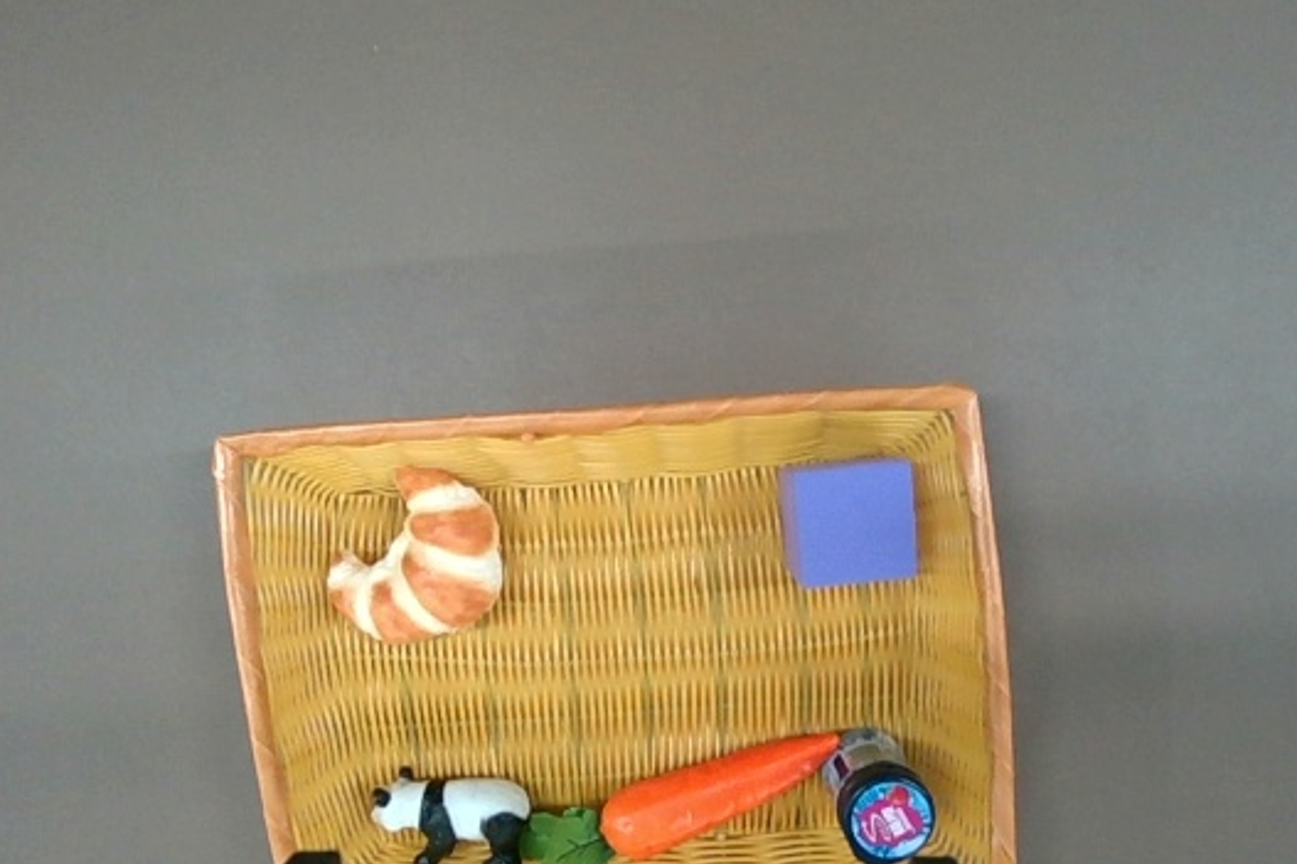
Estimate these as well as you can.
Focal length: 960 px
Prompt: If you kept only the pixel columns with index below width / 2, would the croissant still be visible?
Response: yes

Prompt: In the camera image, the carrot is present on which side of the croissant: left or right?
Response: right

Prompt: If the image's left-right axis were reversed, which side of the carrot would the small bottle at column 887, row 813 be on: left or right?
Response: left

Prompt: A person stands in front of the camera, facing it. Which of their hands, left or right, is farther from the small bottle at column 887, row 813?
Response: right

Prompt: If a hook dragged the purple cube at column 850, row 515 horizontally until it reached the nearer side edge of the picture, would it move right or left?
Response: right

